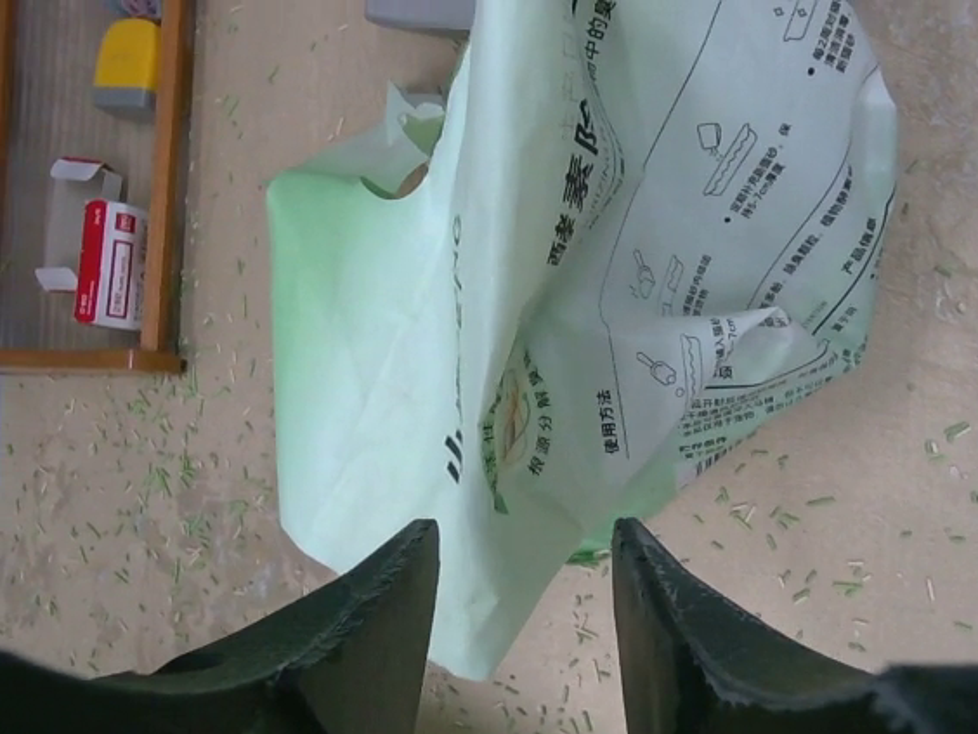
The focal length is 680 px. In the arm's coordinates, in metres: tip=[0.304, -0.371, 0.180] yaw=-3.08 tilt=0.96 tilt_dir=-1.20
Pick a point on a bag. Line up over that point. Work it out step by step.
Bag: pixel (628, 261)
Where the gripper would land: (617, 515)
Gap right in the image ≈ 0.009 m
Gap up in the image ≈ 0.075 m
Image right, in the arm's axes = (cos(yaw), sin(yaw)) = (cos(-3.08), sin(-3.08)) = (-0.998, -0.062)
Image up, in the arm's axes = (-sin(yaw), cos(yaw)) = (0.062, -0.998)
Move = gap right × image right + gap up × image up = 0.009 × (-0.998, -0.062) + 0.075 × (0.062, -0.998) = (-0.004, -0.075) m
Target = tip + move = (0.304, -0.371) + (-0.004, -0.075) = (0.300, -0.446) m
Length of the move = √((-0.004)² + (-0.075)²) = 0.075 m
Lined up to begin with (within 0.02 m)? 0.075 ≥ 0.02, so no
